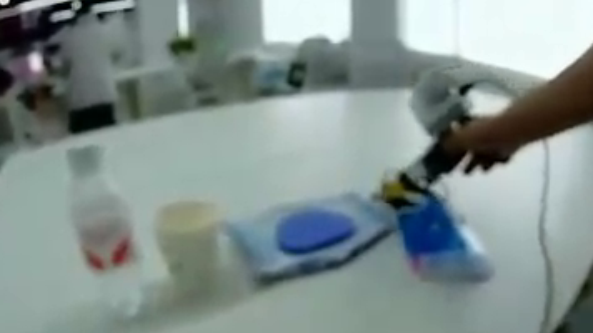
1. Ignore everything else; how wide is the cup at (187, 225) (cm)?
About 5.8 centimetres, judging by the image.
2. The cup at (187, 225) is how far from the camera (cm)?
About 33.7 centimetres from the camera.
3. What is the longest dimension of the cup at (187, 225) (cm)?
Roughly 9.9 centimetres at its longest.
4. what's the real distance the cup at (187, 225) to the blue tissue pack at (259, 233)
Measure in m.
Around 0.124 metres, point to point.
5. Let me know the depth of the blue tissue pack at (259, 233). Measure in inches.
Maybe 17.4 inches.
